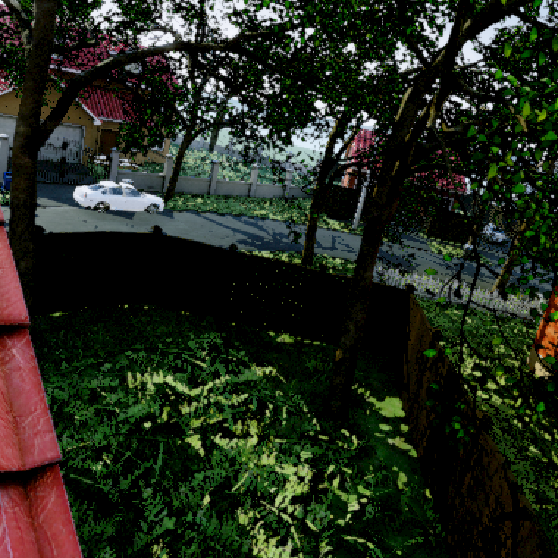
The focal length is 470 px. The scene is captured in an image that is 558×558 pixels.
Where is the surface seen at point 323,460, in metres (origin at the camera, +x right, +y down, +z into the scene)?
(1.02, 3.86, 10.56)

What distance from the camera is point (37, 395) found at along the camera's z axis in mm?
1408

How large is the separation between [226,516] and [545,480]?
7398mm

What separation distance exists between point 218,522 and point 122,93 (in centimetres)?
3692

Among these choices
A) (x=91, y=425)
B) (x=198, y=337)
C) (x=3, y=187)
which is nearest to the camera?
(x=91, y=425)

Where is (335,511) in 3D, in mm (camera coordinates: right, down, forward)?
(1104, 4297, 9222)

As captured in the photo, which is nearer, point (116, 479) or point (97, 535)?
point (97, 535)

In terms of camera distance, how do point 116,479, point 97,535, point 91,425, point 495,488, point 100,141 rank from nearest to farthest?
point 495,488
point 97,535
point 116,479
point 91,425
point 100,141

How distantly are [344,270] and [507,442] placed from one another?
13.2m

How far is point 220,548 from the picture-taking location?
7.89 m

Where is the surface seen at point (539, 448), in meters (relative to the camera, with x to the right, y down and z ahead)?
(6.74, 4.30, 12.11)

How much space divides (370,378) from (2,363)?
13407 millimetres

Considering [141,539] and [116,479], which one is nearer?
[141,539]

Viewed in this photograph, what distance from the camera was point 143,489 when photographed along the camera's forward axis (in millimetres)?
8651

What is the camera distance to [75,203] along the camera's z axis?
25.3m

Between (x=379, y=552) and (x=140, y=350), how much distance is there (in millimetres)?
7588

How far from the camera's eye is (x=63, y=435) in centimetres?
935

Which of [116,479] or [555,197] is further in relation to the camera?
[116,479]

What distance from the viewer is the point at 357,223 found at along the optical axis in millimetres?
33366

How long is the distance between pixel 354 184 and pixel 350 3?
33.2m

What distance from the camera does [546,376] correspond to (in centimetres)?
1557

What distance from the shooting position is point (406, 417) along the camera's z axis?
1232cm

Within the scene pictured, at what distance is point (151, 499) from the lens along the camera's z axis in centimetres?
844
